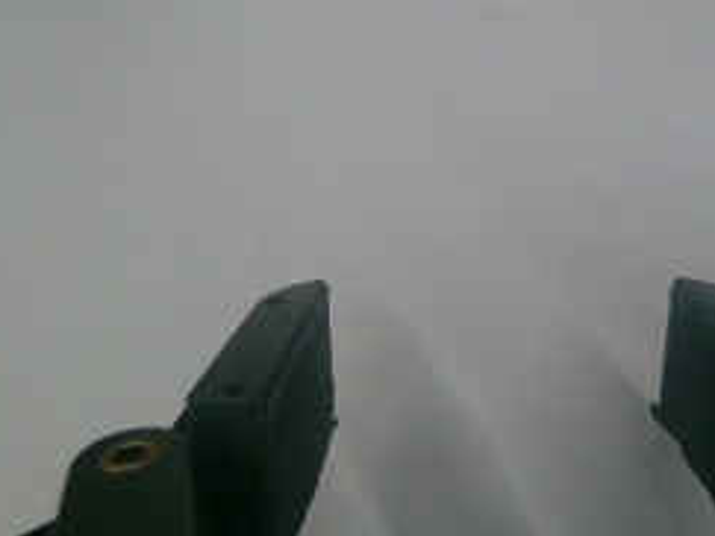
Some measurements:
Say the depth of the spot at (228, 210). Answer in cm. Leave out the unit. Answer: 15.9
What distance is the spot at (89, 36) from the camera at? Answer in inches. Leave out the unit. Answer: 8.5
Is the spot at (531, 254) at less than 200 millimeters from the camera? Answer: yes
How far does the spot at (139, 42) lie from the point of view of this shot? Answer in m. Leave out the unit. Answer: 0.207
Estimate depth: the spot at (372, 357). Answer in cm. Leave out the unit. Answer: 12.8
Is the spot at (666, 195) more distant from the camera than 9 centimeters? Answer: yes
